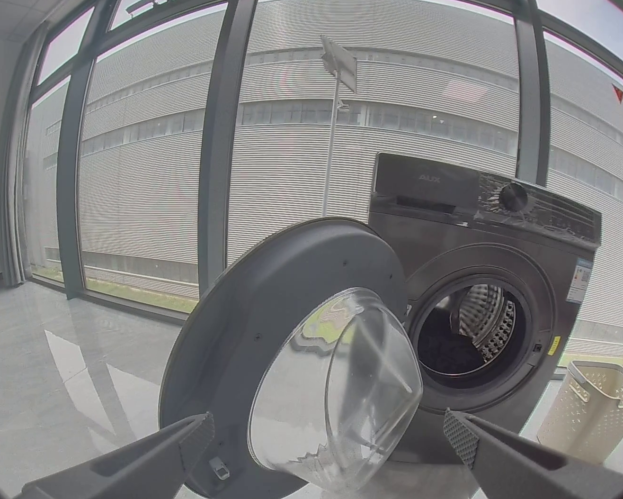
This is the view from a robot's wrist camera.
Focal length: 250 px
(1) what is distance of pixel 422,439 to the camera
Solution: 0.523 metres.
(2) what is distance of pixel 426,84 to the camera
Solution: 0.996 metres.
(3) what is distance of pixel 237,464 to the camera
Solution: 0.200 metres.
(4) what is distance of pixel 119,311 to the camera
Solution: 1.430 metres.
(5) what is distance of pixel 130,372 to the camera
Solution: 0.858 metres.
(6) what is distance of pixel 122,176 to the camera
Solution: 1.380 metres.
